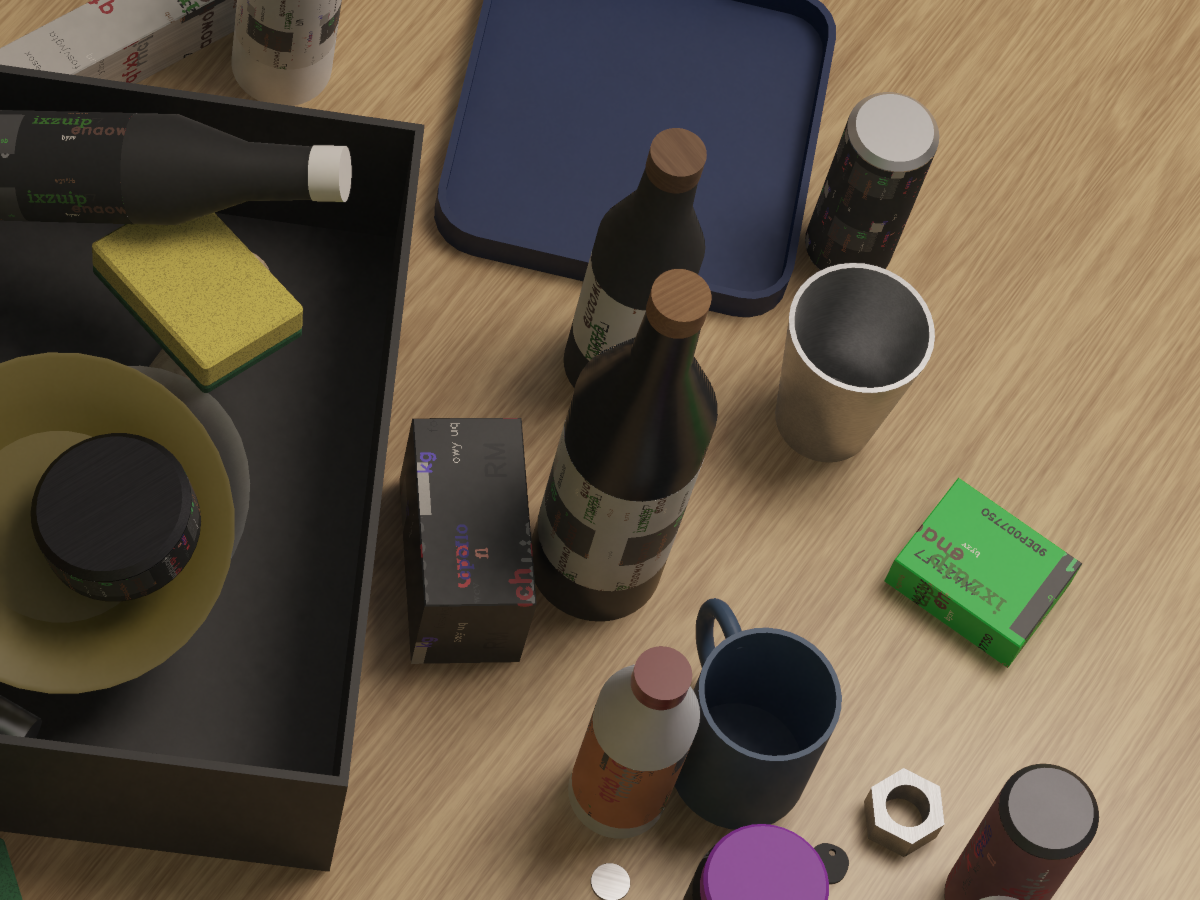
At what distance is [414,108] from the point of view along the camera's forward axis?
2.20 meters

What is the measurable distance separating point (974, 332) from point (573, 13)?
1.031ft

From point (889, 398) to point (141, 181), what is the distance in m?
0.43

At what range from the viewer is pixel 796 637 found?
6.442 ft

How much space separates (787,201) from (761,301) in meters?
0.08

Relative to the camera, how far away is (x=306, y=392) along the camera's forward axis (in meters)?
2.10

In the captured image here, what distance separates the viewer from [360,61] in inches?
87.00

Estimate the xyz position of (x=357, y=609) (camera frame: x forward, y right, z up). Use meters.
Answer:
(1.937, -0.127, -0.084)

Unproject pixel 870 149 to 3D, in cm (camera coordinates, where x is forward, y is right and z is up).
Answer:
(207.1, 15.2, 16.9)

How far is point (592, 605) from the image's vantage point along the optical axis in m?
2.04

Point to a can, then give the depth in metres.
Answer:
[116,517], 1.913 metres

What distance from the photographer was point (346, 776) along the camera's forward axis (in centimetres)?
186.7

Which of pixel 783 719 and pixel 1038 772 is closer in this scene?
pixel 1038 772

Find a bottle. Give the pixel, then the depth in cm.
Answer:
(635, 745), 189.9 cm

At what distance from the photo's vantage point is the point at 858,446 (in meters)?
2.12

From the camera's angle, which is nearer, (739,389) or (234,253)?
(234,253)

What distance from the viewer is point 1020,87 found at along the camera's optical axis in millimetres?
2270

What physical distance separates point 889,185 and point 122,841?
0.56 metres

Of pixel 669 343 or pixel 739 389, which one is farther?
pixel 739 389
